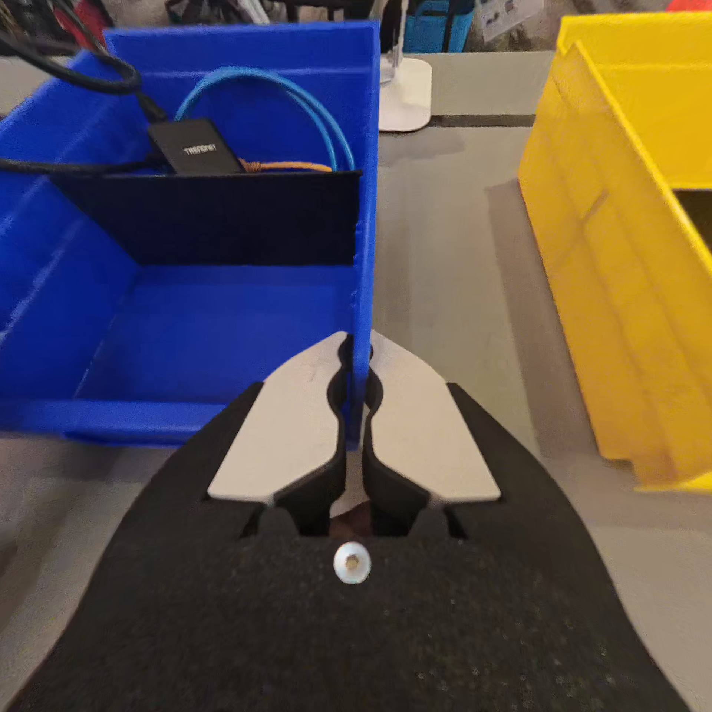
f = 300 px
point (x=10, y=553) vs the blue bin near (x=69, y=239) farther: The blue bin near (x=69, y=239).
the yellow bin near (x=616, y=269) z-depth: 6.3 inches.
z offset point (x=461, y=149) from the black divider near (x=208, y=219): 4.5 inches.
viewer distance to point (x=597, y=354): 7.0 inches.
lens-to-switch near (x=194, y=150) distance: 9.0 inches.
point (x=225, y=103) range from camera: 10.0 inches.
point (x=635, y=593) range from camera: 5.9 inches.
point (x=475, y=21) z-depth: 72.5 inches.
